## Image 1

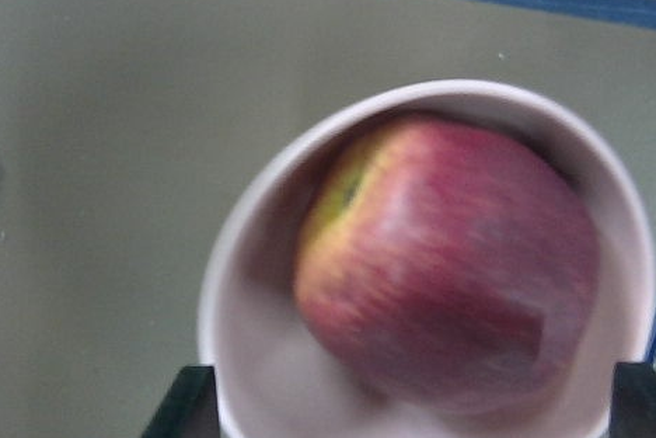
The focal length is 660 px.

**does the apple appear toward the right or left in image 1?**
right

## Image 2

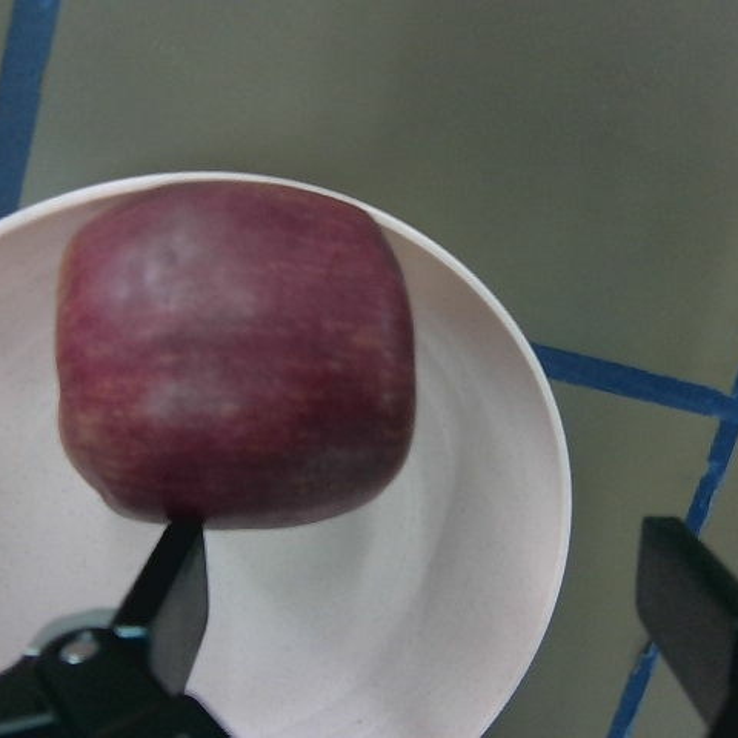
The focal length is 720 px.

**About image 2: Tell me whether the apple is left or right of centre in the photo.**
left

